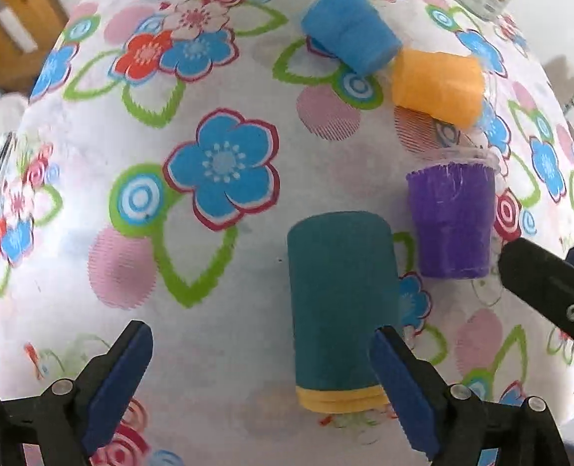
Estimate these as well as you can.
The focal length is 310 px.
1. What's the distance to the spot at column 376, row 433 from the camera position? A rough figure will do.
approximately 0.19m
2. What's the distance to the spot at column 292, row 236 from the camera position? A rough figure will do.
approximately 0.18m
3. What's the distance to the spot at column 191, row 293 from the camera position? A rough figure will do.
approximately 0.20m
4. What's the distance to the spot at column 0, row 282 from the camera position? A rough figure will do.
approximately 0.17m
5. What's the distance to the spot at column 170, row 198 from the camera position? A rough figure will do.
approximately 0.21m
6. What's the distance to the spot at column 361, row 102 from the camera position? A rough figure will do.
approximately 0.24m
